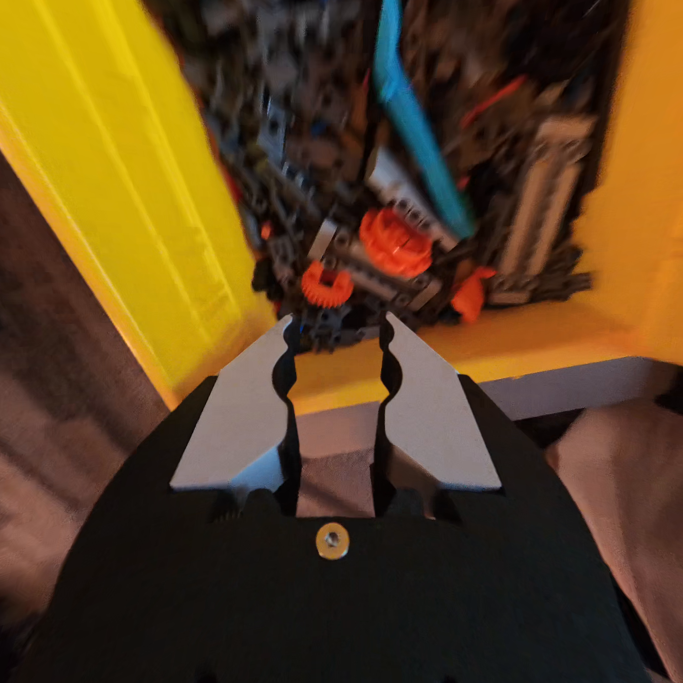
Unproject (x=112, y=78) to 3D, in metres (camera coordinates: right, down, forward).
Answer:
(-0.069, -0.079, 0.086)

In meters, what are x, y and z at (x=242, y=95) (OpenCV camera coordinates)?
(-0.042, -0.103, 0.120)

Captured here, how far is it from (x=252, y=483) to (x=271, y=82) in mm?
144

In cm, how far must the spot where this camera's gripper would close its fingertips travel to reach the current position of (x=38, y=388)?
146.1

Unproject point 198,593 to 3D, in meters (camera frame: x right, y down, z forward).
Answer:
(-0.022, 0.039, 0.044)

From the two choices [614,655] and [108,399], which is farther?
[108,399]

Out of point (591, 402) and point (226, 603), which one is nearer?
point (226, 603)

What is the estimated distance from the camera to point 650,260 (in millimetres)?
132

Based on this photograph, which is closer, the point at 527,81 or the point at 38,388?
the point at 527,81

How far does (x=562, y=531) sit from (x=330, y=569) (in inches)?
1.76

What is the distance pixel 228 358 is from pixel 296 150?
0.10 m

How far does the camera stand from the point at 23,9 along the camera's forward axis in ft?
0.21

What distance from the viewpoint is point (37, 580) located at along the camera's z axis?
172.1 centimetres

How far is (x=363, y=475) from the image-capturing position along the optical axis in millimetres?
1304

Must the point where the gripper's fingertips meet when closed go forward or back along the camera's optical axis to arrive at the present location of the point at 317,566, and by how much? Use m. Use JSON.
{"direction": "back", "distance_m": 0.106}

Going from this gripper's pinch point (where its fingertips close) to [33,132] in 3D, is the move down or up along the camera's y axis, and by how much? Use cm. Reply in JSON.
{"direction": "up", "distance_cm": 3.2}

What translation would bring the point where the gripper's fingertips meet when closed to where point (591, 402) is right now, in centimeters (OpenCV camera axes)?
(19.8, 6.3, 7.4)

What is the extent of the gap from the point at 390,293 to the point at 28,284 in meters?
1.24

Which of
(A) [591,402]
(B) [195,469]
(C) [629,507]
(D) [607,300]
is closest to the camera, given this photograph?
(B) [195,469]

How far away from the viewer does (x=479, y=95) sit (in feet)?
0.41

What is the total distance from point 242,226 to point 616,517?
0.45 metres

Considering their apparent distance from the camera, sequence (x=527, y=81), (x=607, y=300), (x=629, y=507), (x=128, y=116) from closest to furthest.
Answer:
(x=128, y=116)
(x=527, y=81)
(x=607, y=300)
(x=629, y=507)

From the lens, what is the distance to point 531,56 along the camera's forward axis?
0.12 metres

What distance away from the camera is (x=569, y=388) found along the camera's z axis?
0.22 metres

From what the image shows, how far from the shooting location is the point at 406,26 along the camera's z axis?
0.11 metres

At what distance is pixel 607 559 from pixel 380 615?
0.48 metres

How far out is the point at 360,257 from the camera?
0.15m
